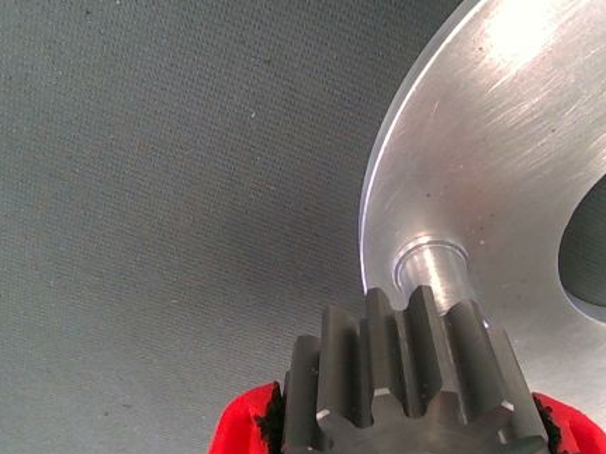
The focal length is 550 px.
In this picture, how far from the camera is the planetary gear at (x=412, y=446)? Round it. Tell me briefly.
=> Looking through the camera, the planetary gear at (x=412, y=446) is about 0.07 meters away.
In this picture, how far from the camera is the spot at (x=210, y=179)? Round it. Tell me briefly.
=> Looking through the camera, the spot at (x=210, y=179) is about 0.11 meters away.
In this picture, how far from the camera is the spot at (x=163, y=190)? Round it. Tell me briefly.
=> Looking through the camera, the spot at (x=163, y=190) is about 0.12 meters away.
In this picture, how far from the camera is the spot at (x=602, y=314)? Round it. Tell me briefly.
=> Looking through the camera, the spot at (x=602, y=314) is about 0.12 meters away.
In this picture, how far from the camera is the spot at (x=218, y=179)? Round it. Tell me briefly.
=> Looking through the camera, the spot at (x=218, y=179) is about 0.11 meters away.
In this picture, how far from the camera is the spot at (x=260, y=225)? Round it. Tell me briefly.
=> Looking through the camera, the spot at (x=260, y=225) is about 0.12 meters away.
